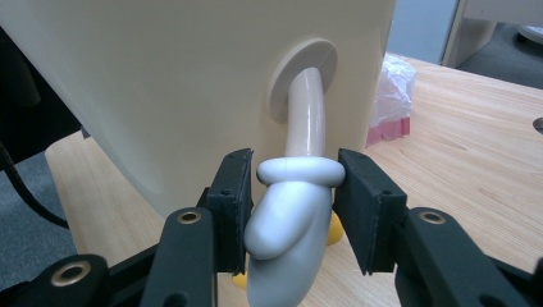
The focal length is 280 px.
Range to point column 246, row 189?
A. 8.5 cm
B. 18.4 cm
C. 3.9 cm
A.
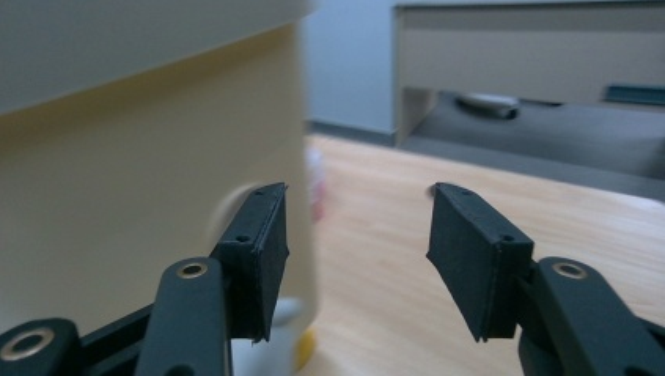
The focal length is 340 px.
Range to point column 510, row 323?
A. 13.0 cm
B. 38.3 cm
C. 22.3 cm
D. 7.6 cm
D.
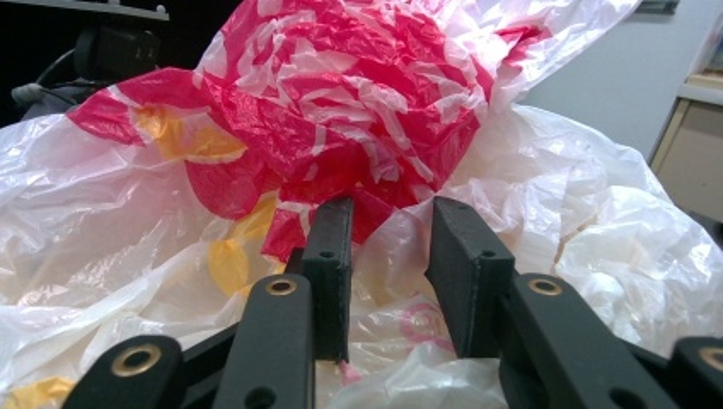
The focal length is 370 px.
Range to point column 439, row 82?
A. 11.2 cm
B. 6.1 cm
A.
